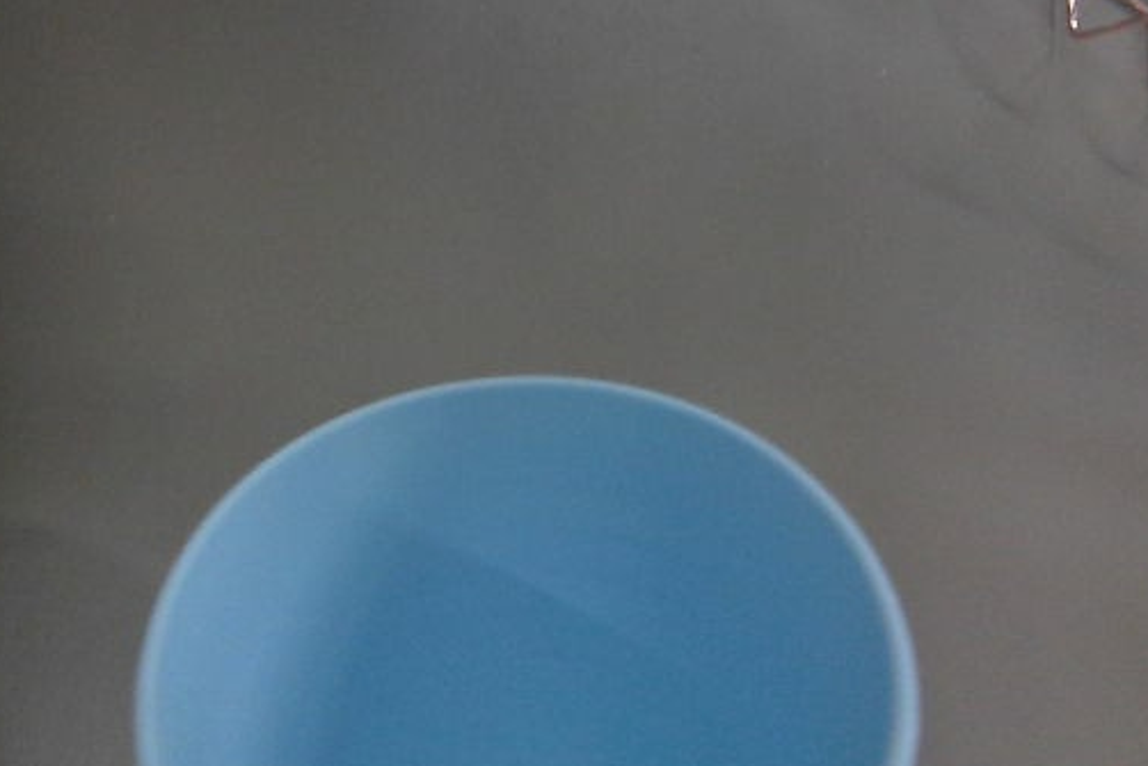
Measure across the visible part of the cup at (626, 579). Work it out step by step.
Actual span ≈ 11.0 cm
Opposite edges: (168, 579), (888, 579)
Span in pixels = 888 − 168 = 720 px
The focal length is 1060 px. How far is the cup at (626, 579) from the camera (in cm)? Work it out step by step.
Distance from the camera = focal length × actual span ÷ span in pixels = 1060 × 11.0 ÷ 720 = 16.2 cm
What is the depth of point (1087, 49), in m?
0.479
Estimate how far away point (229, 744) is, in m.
0.138
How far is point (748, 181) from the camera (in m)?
0.345
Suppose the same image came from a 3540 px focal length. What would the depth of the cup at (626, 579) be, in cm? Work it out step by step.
Distance from the camera = focal length × actual span ÷ span in pixels = 3540 × 11.0 ÷ 720 = 54.1 cm
